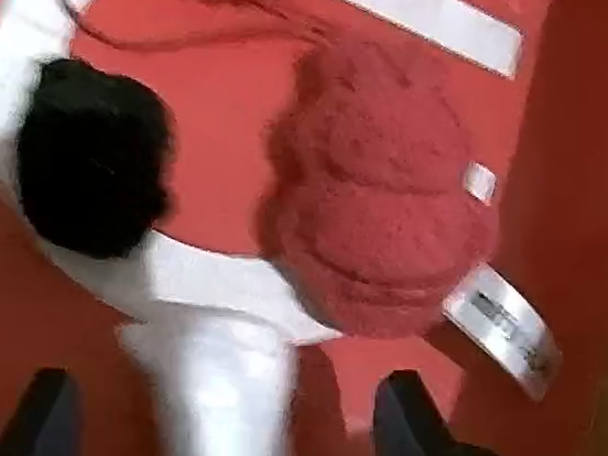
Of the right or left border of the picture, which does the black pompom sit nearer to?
Left

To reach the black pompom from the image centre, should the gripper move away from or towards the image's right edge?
Away from

